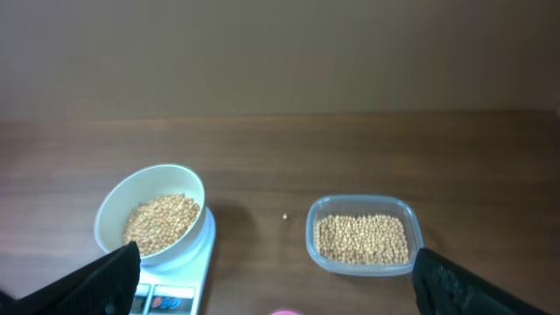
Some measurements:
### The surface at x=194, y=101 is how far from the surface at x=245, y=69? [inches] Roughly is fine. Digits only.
7

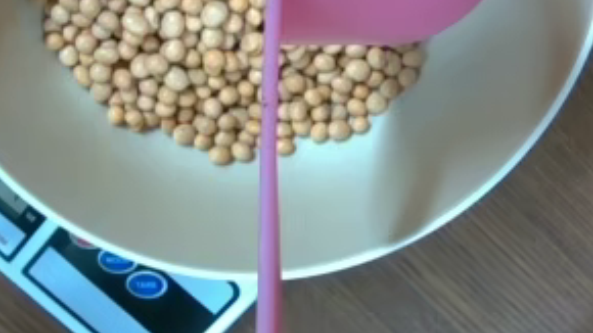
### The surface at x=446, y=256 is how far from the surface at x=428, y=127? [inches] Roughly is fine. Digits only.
4

